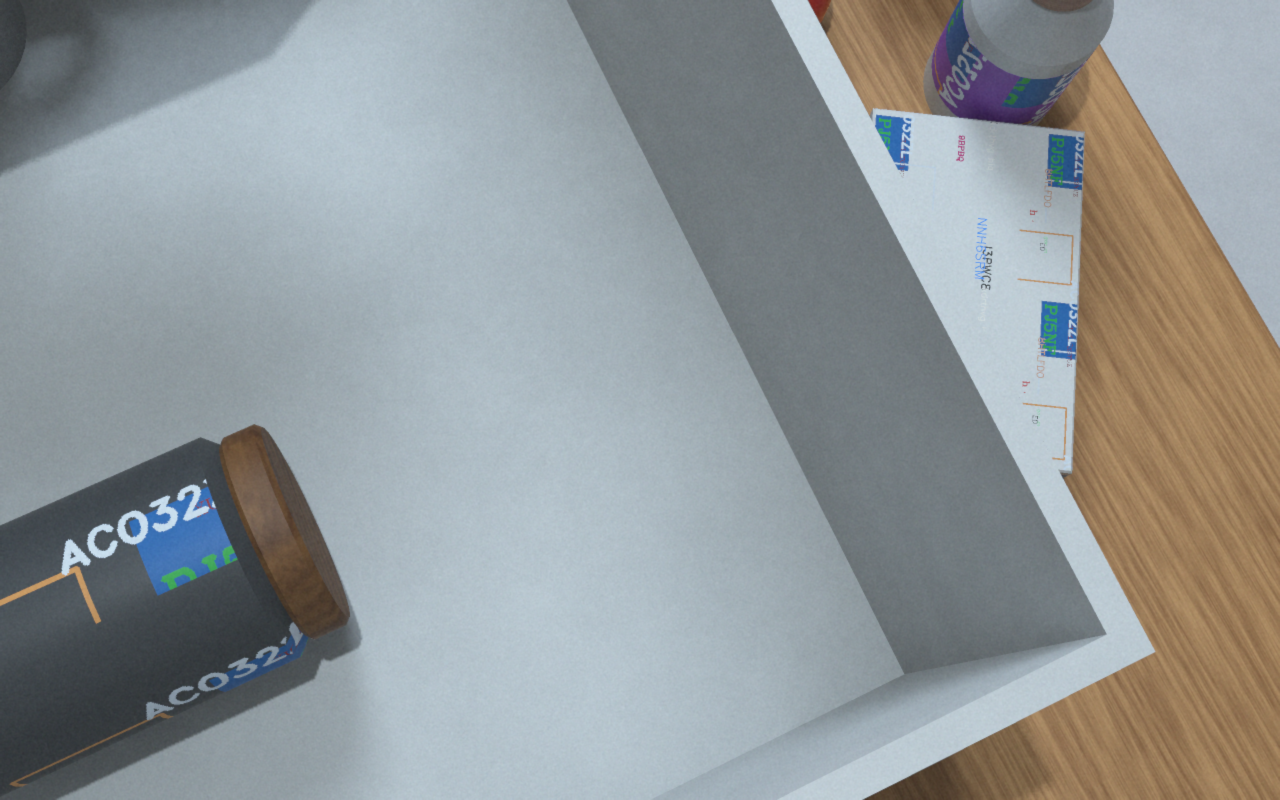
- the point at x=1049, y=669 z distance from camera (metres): 0.349
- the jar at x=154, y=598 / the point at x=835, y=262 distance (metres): 0.233
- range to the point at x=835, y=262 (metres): 0.425
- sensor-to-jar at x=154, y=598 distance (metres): 0.478
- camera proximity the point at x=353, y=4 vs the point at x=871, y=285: point at x=871, y=285
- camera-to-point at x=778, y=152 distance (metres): 0.431
